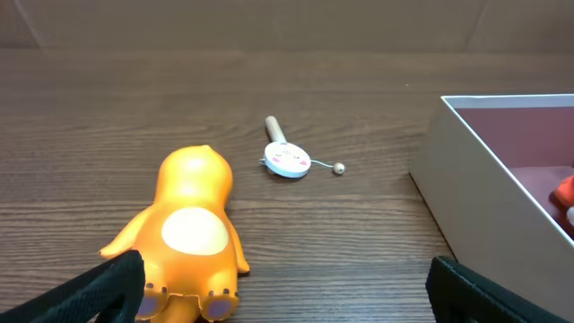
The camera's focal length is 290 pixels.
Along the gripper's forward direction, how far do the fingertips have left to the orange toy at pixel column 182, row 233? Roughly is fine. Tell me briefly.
60 millimeters more.

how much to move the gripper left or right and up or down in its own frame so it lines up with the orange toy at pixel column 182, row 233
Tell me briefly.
It's 60 millimeters to the left and 38 millimeters down.

